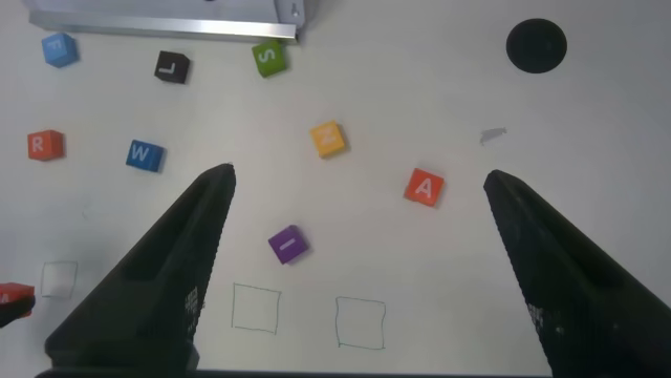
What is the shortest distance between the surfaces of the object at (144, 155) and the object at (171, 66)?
0.072 m
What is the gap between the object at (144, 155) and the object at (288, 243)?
0.153 m
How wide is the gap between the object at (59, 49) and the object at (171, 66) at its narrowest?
0.112 m
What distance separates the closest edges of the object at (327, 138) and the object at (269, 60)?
0.077 m
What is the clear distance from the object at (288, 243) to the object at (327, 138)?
0.075 m
